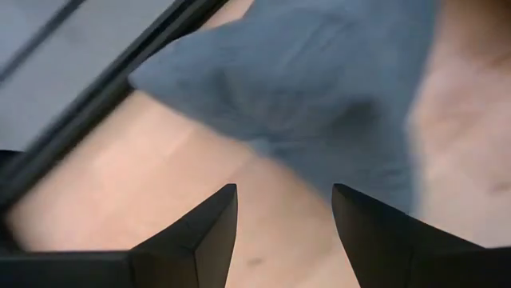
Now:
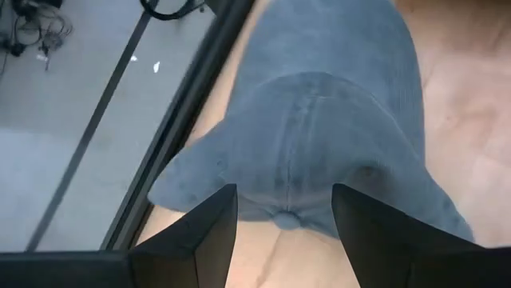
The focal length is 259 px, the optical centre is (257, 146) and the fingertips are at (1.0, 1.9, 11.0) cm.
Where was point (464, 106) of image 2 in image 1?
[450, 106]
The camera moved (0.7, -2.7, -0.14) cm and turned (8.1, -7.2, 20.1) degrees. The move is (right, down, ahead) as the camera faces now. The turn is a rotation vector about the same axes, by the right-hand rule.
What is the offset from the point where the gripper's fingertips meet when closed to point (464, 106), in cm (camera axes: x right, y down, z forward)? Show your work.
Match in image 1: (450, 106)
Lens distortion: small
Without the rotation = (450, 106) rotated by (-8.1, 7.2, -20.1) degrees = (476, 66)
Shift in y = 66 - 106 = -40 px
Pixels from centre = 66 - 146 = -80 px
Depth = (focal length * move down - pixels from centre * move ahead) / shift = (259 * (-2.7) - (-80) * (-0.14)) / (-40) = (-699.3 - 11.2) / (-40) = -710.5 / (-40) = 17.8 cm
Right of the camera: about 14.4 cm
Down from the camera: about -2.8 cm
From the fingertips = (right, down, depth) - fingertips = (14.4, -2.8, 17.8) - (1.0, 1.9, 11.0) = (13.4, -4.7, 6.8) cm
If I closed now, would that point be between the fingertips? no
